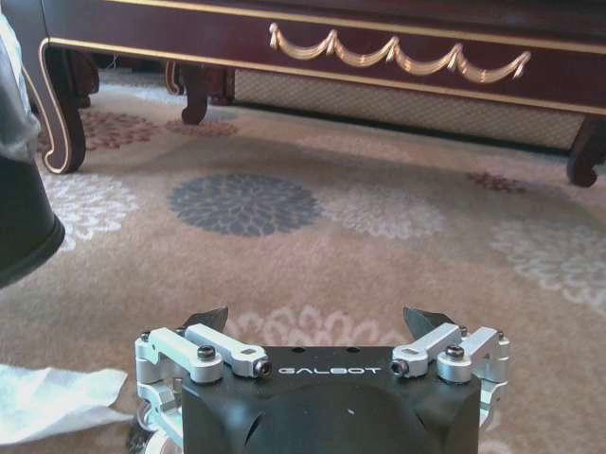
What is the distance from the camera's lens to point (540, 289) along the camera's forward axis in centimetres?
69.2

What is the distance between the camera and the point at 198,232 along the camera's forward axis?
2.476 ft

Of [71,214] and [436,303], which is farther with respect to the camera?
[71,214]

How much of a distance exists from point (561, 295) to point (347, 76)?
57.2 cm

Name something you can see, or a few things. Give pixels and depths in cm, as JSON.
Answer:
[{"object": "paper scrap", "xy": [52, 400], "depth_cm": 37.9}]

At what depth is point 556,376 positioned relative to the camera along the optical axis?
1.646 feet

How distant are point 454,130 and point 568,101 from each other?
120.8 cm

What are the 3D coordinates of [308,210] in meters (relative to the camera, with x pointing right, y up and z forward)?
(0.024, 0.047, 0.904)

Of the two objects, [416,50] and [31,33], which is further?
[31,33]

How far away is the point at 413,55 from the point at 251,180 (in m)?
0.542

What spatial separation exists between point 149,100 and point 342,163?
118.5cm

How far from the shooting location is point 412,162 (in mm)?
1389

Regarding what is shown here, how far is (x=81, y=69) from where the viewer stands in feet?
5.032

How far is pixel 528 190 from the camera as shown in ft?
4.003

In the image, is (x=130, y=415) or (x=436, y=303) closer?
(x=130, y=415)

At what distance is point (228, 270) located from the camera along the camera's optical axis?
0.649 metres

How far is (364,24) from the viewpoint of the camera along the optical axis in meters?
0.652

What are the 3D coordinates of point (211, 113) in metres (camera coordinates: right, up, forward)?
(-0.418, 0.563, 1.784)
